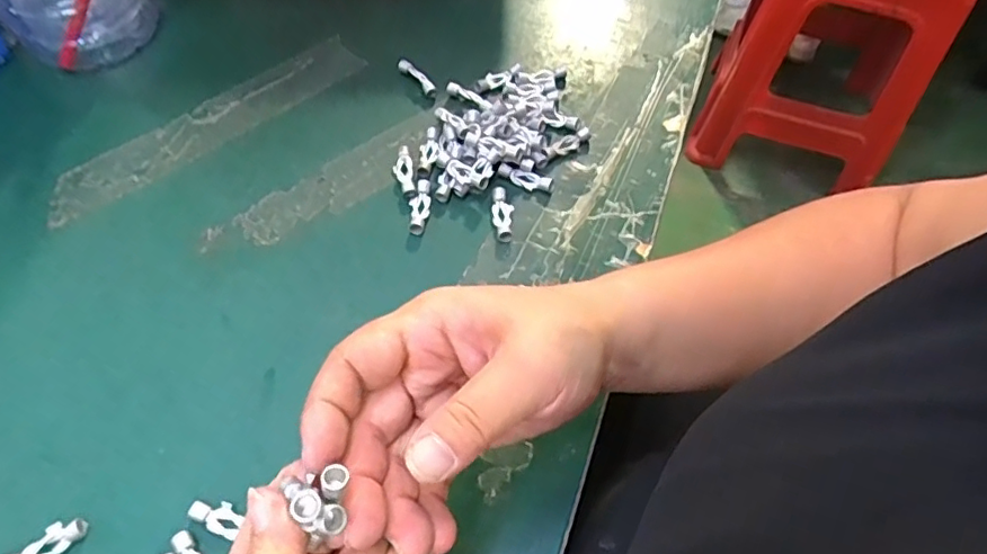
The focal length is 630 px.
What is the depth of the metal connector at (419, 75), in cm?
45.3
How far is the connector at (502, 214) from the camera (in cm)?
39.2
